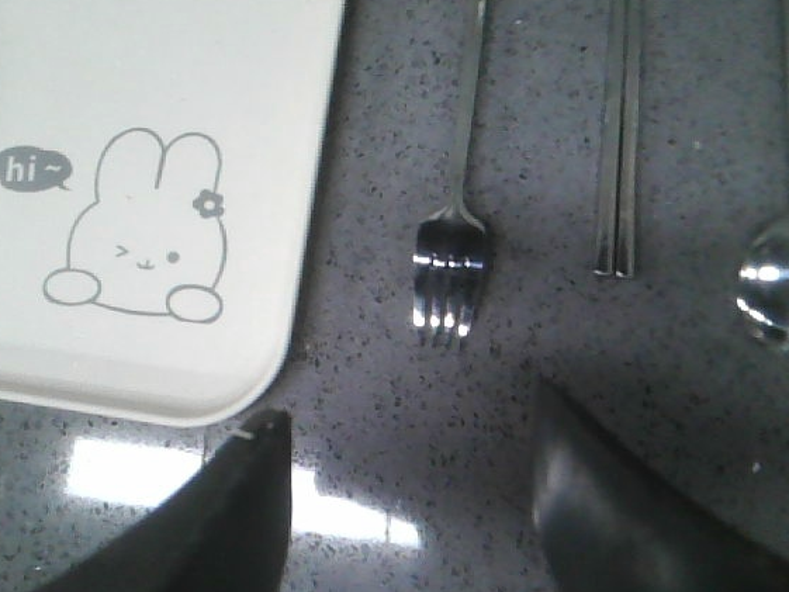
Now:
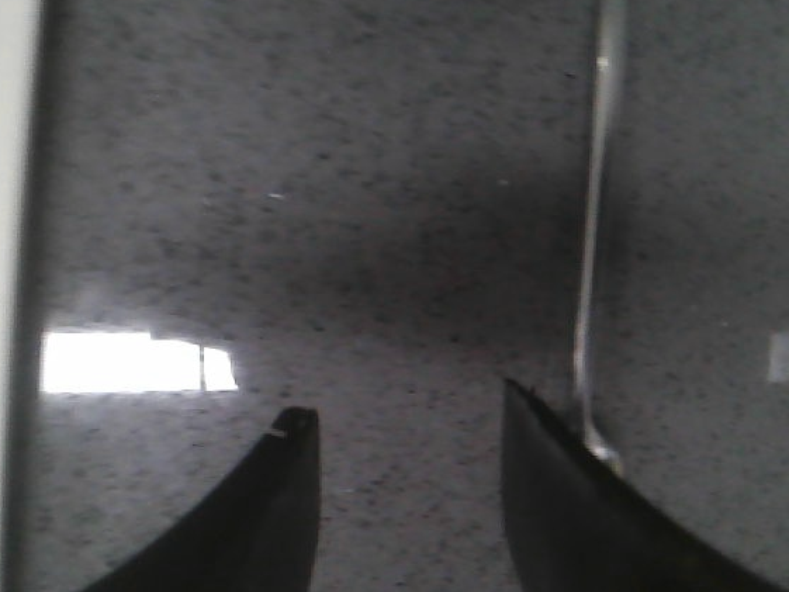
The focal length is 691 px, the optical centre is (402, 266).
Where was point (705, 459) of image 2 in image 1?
out of view
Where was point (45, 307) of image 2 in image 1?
[349, 89]
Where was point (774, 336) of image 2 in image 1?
out of view
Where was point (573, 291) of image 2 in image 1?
[786, 105]
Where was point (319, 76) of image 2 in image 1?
out of view
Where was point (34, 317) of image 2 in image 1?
[340, 95]
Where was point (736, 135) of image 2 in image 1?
out of view
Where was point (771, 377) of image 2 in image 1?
out of view
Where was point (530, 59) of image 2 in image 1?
out of view
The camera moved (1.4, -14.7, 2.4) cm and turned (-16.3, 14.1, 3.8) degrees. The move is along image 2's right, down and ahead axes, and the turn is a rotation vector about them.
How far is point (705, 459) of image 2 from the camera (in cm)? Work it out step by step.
Match in image 1: out of view, so can't triangulate
Estimated depth ≈ 24.3 cm
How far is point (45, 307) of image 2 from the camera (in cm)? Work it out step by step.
Match in image 1: (349, 89)
Lens distortion: small
With the camera's turn undone = (349, 89) rotated by (16.3, -14.1, -3.8) degrees = (129, -152)
Disparity in y = -152 - 307 = -459 px
Pixels from centre = -152 - 266 = -418 px
Depth = (focal length × move down - pixels from centre × move ahead) / disparity = (691 × (-14.7) - (-418) × 2.4) / (-459) = (-10157.7 - (-1003.2)) / (-459) = -9154.5 / (-459) = 19.9 cm
